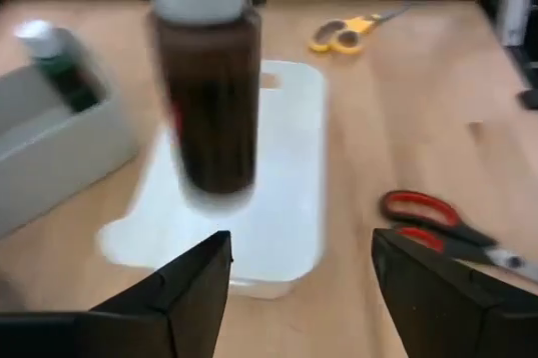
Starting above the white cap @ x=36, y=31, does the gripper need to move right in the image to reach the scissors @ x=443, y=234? yes
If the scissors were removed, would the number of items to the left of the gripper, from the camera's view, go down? no
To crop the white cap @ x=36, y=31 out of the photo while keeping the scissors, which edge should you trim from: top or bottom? top
